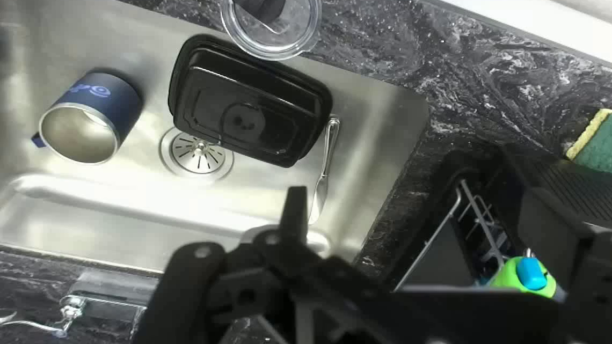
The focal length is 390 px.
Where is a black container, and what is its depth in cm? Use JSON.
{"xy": [247, 105], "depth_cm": 54.0}
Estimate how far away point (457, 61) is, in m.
0.399
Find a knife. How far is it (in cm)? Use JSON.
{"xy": [321, 183], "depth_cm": 68.9}
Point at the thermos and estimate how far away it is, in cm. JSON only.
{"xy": [99, 108], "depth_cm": 49.9}
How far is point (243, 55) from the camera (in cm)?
51.8
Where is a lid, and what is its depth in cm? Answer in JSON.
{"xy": [271, 9], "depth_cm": 36.3}
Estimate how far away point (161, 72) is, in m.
0.562
